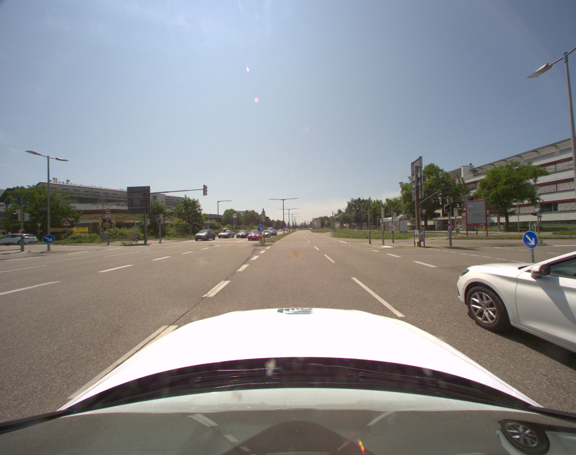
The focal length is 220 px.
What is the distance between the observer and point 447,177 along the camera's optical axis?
50202 mm

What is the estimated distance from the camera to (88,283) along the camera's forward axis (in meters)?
6.19

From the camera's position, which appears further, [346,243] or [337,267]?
[346,243]

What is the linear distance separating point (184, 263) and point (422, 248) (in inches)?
590

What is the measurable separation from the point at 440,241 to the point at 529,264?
20769 mm

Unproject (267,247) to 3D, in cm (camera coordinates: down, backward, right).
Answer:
(175, -1829, -213)

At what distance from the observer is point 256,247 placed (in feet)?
59.6

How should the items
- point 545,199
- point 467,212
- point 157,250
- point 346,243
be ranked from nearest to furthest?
point 157,250 → point 346,243 → point 467,212 → point 545,199

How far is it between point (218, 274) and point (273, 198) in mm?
47369

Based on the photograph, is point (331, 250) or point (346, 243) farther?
point (346, 243)

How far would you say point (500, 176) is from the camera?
107 ft

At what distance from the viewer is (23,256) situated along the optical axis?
13.4 m

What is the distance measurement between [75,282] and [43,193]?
4670cm

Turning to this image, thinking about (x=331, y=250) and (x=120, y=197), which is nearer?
(x=331, y=250)

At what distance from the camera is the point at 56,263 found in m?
10.2

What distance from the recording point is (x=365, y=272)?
7427 mm

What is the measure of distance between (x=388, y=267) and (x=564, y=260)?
19.4 ft

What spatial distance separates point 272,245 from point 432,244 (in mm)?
13170

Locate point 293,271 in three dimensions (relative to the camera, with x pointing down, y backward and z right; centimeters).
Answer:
(164, -792, 7)

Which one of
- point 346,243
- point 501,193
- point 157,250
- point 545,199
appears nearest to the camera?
point 157,250

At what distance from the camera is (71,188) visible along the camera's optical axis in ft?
232

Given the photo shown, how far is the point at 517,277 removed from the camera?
9.04 ft

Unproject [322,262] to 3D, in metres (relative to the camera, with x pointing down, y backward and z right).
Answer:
(1.60, -9.78, 1.36)
